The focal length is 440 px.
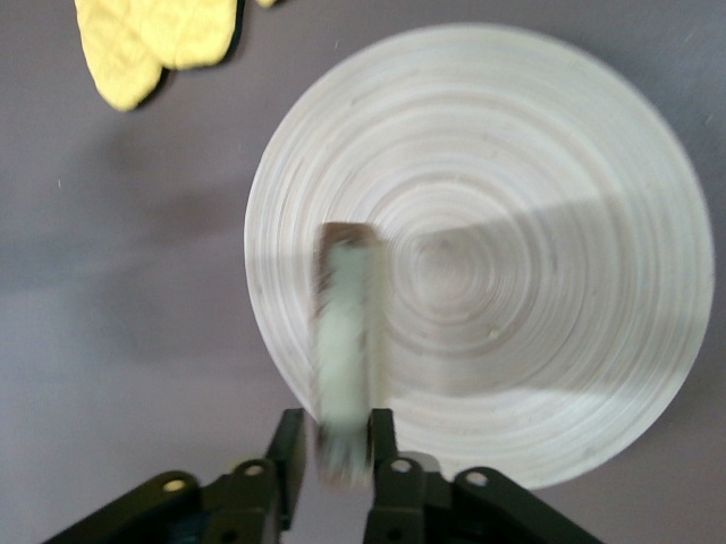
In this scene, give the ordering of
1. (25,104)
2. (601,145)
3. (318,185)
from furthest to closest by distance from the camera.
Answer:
(25,104)
(318,185)
(601,145)

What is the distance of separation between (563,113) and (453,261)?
0.12 metres

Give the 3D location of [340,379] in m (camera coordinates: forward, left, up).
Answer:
(0.155, 0.009, -0.037)

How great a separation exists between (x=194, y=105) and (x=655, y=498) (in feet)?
1.54

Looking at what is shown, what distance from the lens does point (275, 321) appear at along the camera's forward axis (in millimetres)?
367

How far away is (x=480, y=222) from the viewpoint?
0.30 m

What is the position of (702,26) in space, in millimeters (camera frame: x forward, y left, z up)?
(231, -178, 131)

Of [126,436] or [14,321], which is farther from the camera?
[14,321]

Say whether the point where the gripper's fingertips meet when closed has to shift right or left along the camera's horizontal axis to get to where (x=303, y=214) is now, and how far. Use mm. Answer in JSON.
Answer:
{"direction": "left", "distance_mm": 38}

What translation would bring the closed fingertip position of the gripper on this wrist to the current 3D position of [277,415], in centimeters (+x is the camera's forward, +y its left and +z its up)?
(25.4, 7.3, -7.5)

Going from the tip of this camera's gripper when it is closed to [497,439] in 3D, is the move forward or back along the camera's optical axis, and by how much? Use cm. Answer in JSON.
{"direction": "forward", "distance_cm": 14.2}

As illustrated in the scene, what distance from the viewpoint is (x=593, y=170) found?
254mm

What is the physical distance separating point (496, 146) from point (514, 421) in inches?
7.26

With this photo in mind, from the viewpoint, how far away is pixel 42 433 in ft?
2.10

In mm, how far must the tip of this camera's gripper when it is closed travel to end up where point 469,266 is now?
181

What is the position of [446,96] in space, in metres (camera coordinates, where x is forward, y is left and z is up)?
(0.280, -0.052, 0.113)

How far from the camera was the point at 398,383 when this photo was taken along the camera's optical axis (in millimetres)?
347

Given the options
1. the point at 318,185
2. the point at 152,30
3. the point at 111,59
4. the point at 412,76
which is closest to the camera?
the point at 412,76

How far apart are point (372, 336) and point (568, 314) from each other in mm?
185

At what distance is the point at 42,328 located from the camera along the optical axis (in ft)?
1.91

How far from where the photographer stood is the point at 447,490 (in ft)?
0.37

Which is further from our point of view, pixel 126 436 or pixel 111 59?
pixel 126 436

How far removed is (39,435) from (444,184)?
708 mm

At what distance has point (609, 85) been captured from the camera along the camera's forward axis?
0.24m

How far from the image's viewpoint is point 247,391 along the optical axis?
43.1 cm

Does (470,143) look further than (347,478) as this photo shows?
Yes

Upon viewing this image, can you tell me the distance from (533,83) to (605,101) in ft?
0.13
